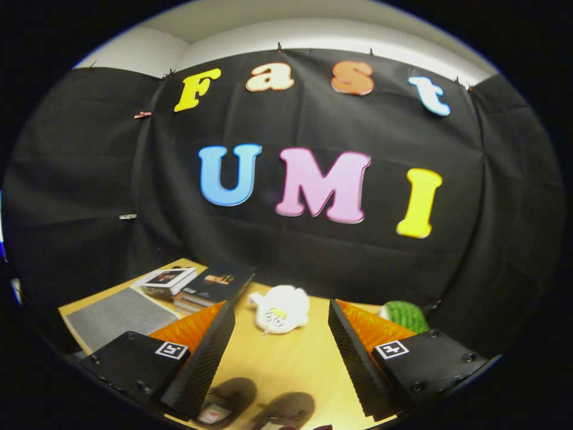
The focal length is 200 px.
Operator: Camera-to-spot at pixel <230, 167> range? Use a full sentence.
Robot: From the viewpoint of this photo, the spot at pixel <230, 167> is 84.7 cm away.
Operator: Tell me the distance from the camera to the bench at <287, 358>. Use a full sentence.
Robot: The distance between the lens and the bench at <287, 358> is 36.6 cm.
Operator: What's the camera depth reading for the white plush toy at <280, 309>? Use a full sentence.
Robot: The scene depth at the white plush toy at <280, 309> is 48.4 cm.
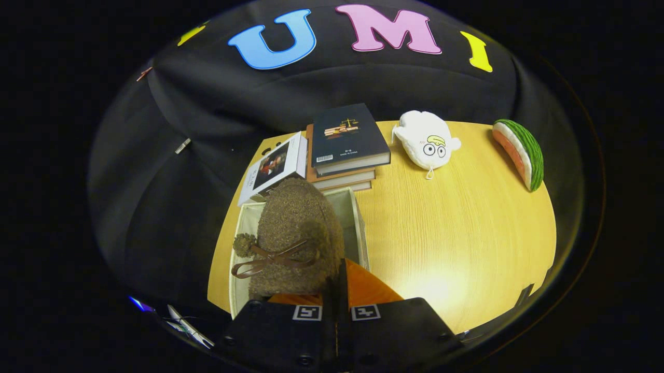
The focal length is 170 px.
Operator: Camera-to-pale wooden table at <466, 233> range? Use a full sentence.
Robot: From the viewpoint of this photo, the pale wooden table at <466, 233> is 29.0 cm away.
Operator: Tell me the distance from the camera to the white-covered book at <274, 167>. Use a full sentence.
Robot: The distance between the lens and the white-covered book at <274, 167> is 43.9 cm.
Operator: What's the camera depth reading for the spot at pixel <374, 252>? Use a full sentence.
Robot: The scene depth at the spot at pixel <374, 252> is 33.2 cm.
